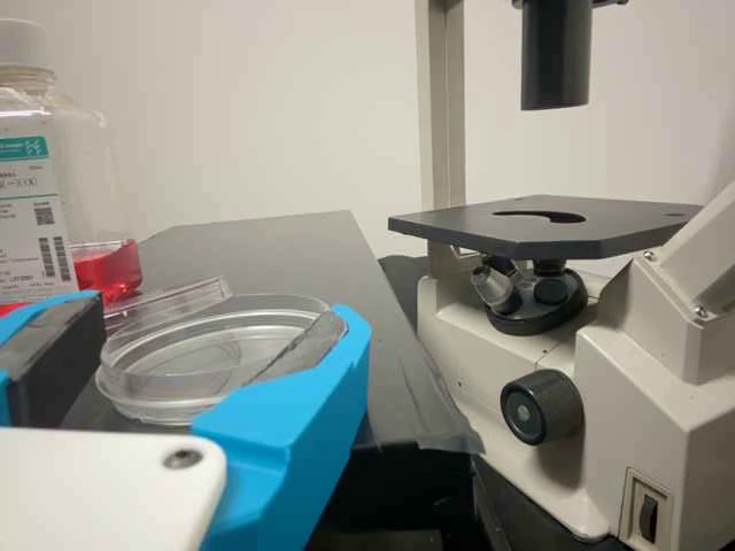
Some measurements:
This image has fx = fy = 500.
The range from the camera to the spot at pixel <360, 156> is 32.1 inches.
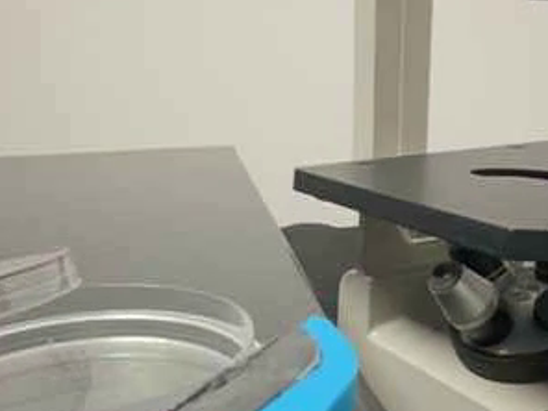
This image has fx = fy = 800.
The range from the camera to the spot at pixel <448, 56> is 30.1 inches.
